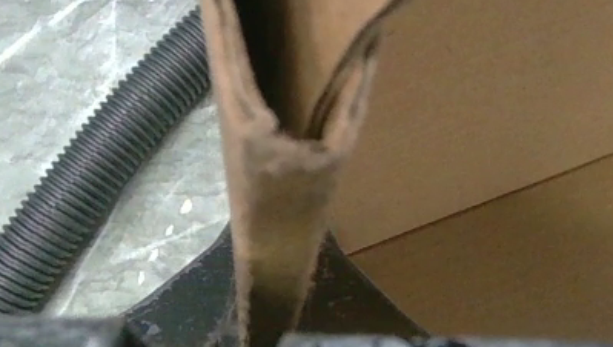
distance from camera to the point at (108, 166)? About 0.236 metres.
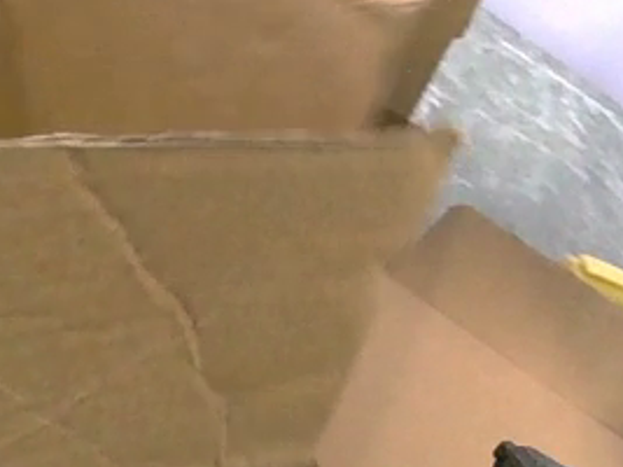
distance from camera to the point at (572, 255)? About 0.545 metres.
